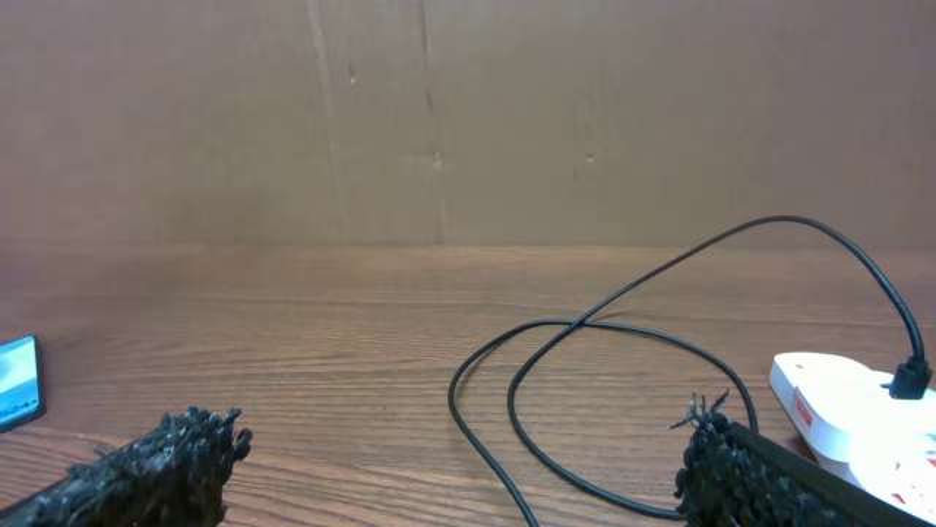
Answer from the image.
the white adapter seen at x=869, y=431 depth from viewpoint (centimetres): 25.7
the white adapter seen at x=869, y=431 side-to-side offset (centimetres): 22.1 to the right
